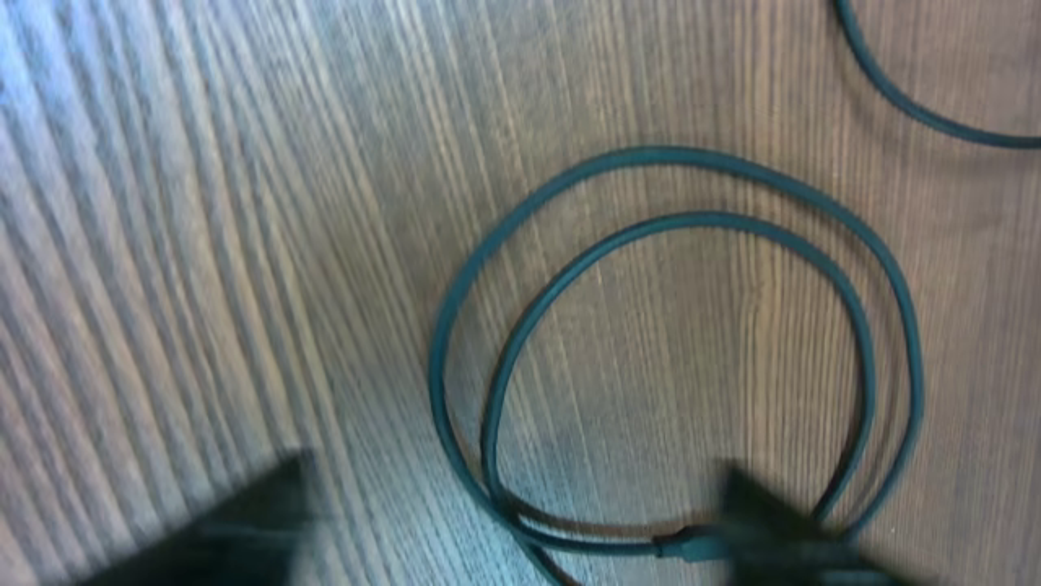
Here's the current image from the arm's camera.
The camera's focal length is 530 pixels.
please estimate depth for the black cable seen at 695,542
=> From the viewpoint of this photo, the black cable seen at 695,542 is 0.184m away.
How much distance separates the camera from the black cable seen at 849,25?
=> The estimated depth of the black cable seen at 849,25 from the camera is 0.142m.
